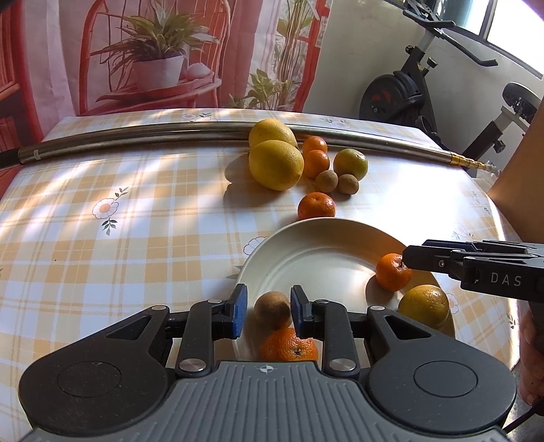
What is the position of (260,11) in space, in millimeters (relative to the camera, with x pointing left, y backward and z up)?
(21, -562, 668)

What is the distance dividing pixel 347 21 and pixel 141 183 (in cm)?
148.6

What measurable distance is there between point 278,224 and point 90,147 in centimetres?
29.1

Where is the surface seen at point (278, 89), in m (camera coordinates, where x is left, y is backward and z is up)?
(-0.044, -0.870, 0.538)

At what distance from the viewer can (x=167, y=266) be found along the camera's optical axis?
0.677 ft

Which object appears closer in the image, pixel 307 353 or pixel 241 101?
pixel 307 353

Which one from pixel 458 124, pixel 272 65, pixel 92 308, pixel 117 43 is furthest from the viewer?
pixel 458 124

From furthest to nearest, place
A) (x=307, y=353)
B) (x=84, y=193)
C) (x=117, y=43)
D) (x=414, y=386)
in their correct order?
(x=117, y=43) > (x=84, y=193) > (x=307, y=353) > (x=414, y=386)

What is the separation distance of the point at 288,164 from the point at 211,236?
10.8 centimetres

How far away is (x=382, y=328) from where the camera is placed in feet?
0.251

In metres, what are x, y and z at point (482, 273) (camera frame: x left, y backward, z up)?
(-0.131, -0.111, -0.026)

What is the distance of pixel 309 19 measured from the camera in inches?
27.65

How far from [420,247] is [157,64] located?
2.141 ft

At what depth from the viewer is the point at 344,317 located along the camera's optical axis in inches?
3.51

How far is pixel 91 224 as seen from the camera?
0.218 metres

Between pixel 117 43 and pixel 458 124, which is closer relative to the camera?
pixel 117 43

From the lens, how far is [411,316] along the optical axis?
0.576ft

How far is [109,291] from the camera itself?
179 mm

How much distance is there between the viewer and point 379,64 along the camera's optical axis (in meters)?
1.231

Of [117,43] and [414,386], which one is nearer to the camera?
[414,386]

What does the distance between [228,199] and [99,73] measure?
0.475 meters

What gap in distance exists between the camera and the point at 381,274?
0.697 ft

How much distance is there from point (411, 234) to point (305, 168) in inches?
6.31
